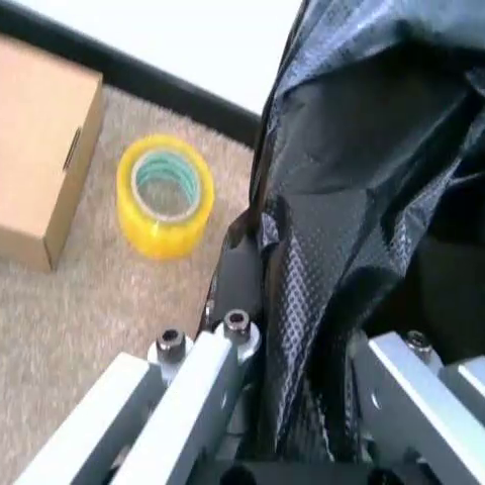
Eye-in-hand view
> Width of the yellow tape roll at [160, 234] please. Use mm.
About 114 millimeters.
> Estimate the distance that separates the cardboard box at [12, 113] and the yellow tape roll at [160, 234]. Use mm.
Approximately 183 millimeters.
> Tell which is farther away: the yellow tape roll at [160, 234] or the garbage bag at [378, 73].
It's the yellow tape roll.
